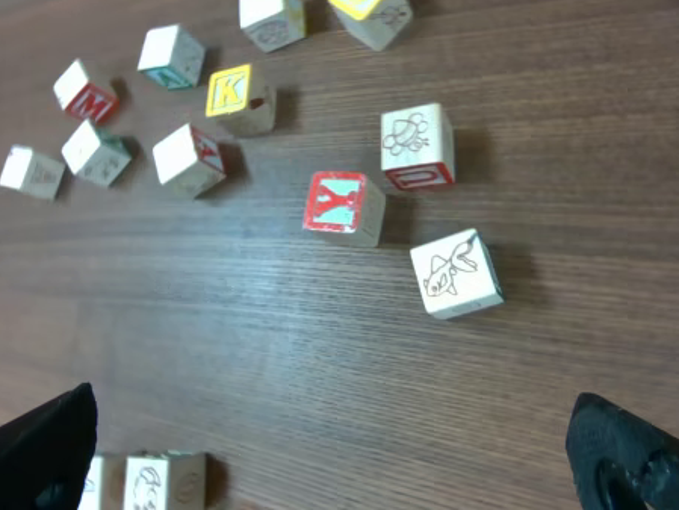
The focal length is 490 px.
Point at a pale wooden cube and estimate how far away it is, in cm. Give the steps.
Position in the image: (416, 129)
Edge pixels: (414, 107), (419, 187)
Apparent size = √((419 - 414)² + (187 - 107)²) = 80 px
Physical size ≈ 3.9 cm
Distance from the camera = focal length × physical size / apparent size = 490 × 3.9 / 80 = 23.9 cm
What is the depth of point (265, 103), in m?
0.300
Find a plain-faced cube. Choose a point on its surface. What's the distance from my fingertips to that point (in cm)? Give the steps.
Where the fingertips would meet: pixel (331, 416), depth ≈ 9.5 cm
Plain-faced cube: pixel (174, 53), depth ≈ 32.7 cm
Forward = object depth - fingertip depth = 32.7 - 9.5 = 23.2 cm
Right of the fingertips ≈ -10.5 cm
Down from the fingertips ≈ -15.7 cm
Straight-line distance = √(forward² + right² + down²) = √(23.2² + (-10.5)² + (-15.7)²) = 29.9 cm
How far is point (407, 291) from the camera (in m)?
0.246
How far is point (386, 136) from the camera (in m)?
0.238
